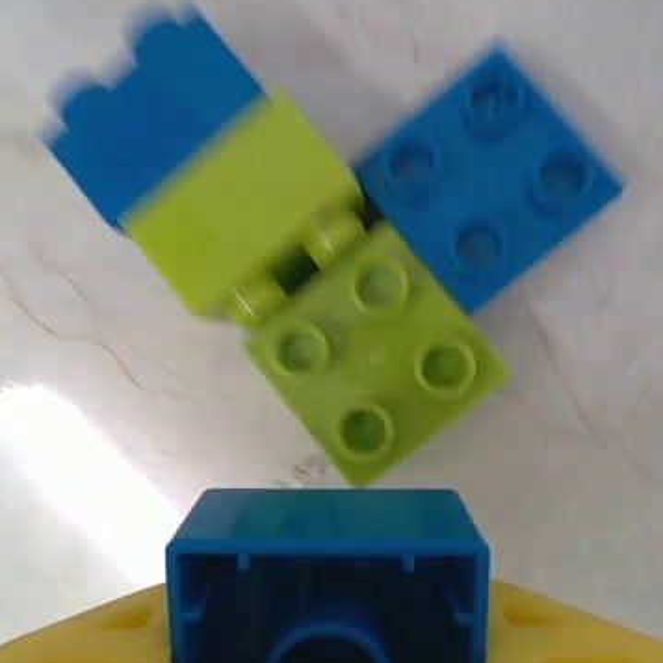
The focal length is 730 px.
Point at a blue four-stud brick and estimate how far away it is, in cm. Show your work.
Position in the image: (489, 175)
Opposite edges: (411, 243), (561, 115)
Span in the image = sqrt((561 - 411)^2 + (243 - 115)^2) = 197 px
Physical span: about 3.1 cm
Depth = focal length * physical span / span in the image = 730 * 3.1 / 197 = 11.5 cm
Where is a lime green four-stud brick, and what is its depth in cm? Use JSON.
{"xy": [374, 364], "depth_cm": 11.2}
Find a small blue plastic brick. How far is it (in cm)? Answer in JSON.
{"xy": [329, 634], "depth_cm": 7.4}
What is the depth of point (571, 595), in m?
0.131
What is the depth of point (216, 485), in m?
0.140
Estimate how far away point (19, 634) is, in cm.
14.6
